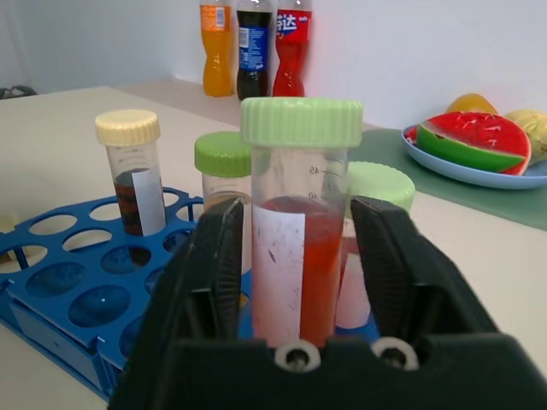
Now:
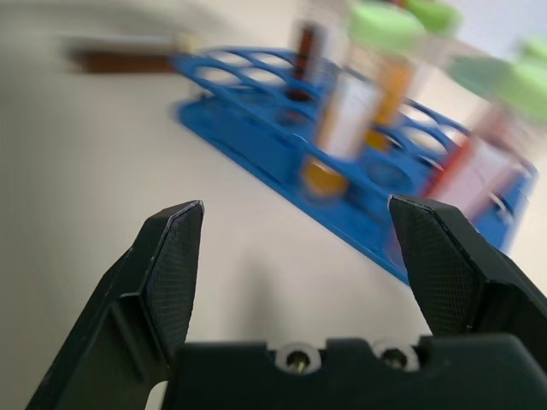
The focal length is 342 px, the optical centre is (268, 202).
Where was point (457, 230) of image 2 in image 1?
on the gripper
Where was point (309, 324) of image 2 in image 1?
out of view
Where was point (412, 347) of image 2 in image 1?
on the gripper
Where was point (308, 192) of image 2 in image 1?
out of view
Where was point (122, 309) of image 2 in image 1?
on the gripper
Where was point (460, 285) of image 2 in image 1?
on the gripper
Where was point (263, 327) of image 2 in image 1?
out of view
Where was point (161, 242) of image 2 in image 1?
on the gripper
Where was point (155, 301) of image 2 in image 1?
on the gripper
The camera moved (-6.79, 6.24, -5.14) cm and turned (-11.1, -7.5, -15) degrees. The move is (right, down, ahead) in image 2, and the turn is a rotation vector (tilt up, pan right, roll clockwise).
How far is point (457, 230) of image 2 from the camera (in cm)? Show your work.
Match in image 1: it moves with the camera, so can't triangulate
Depth by eye ≈ 7.3 cm
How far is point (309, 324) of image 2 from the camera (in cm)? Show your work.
Match in image 1: out of view, so can't triangulate
Depth by eye ≈ 16.1 cm
